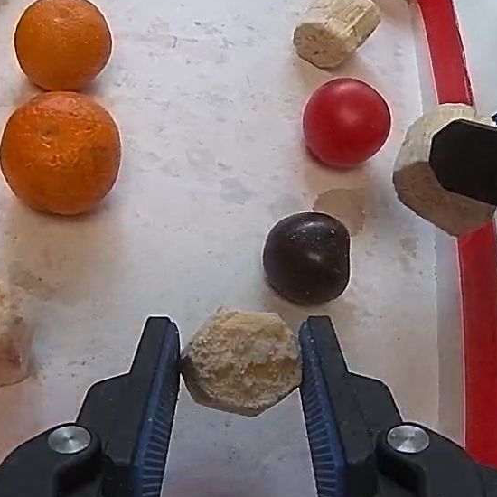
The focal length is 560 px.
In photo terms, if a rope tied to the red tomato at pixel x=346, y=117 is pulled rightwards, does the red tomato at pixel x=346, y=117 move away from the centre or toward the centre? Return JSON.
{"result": "away from the centre"}
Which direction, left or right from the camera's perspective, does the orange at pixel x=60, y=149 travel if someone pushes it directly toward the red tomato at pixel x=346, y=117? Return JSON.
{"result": "right"}
